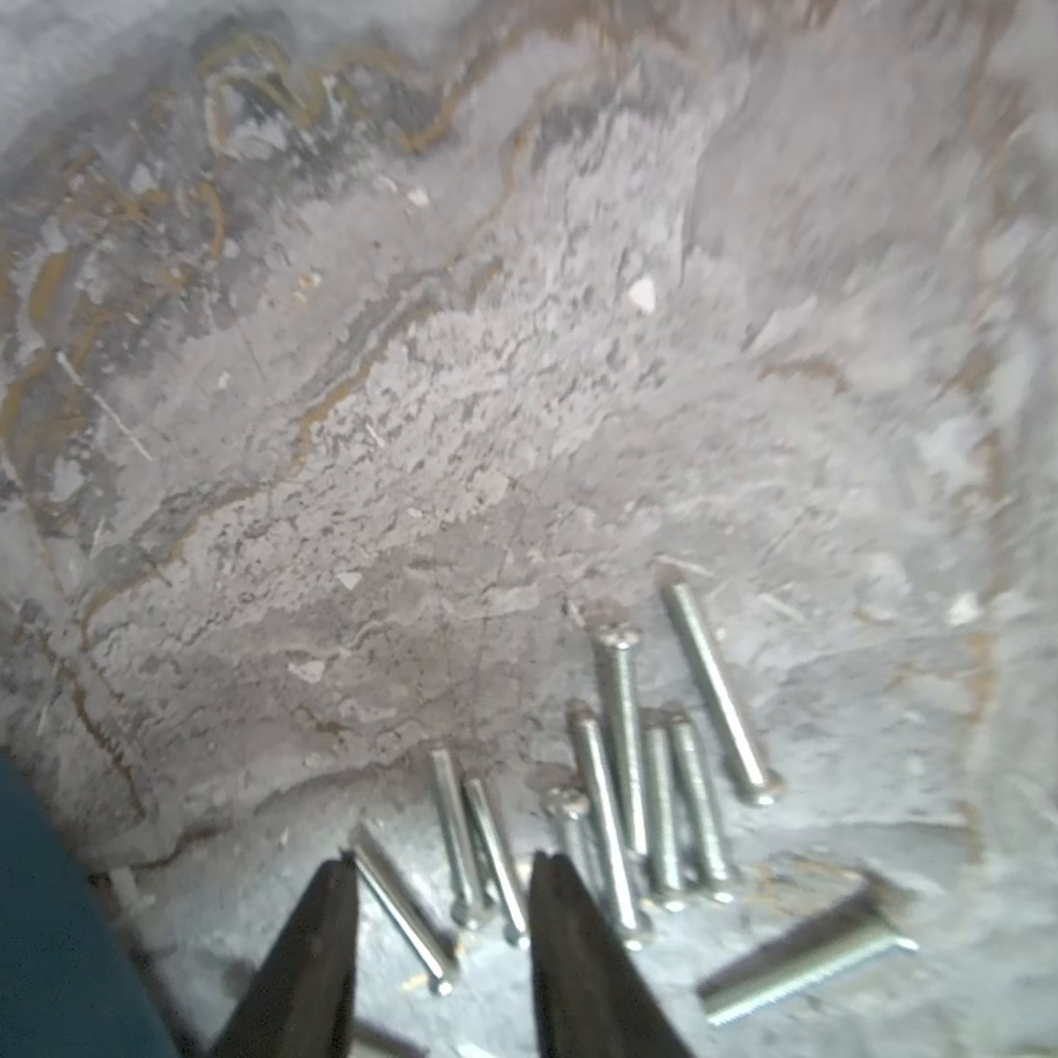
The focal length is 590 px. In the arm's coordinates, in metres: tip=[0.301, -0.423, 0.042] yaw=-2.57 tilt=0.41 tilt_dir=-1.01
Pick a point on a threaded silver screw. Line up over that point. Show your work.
Threaded silver screw: pixel (620, 637)
Where the gripper would land: (443, 809)
Offset right in the image ≈ 0.033 m
Offset up in the image ≈ 0.032 m
Image right, in the arm's axes = (cos(yaw), sin(yaw)) = (cos(-2.57), sin(-2.57)) = (-0.841, -0.541)
Image up, in the arm's axes = (-sin(yaw), cos(yaw)) = (0.541, -0.841)
Move = offset right × image right + offset up × image up = 0.033 × (-0.841, -0.541) + 0.032 × (0.541, -0.841) = (-0.010, -0.045) m
Goal = tip + move = (0.301, -0.423) + (-0.010, -0.045) = (0.291, -0.468) m
Length of the move = √((-0.010)² + (-0.045)²) = 0.046 m
Lined up to begin with (within 0.02 m)? 0.046 ≥ 0.02, so no
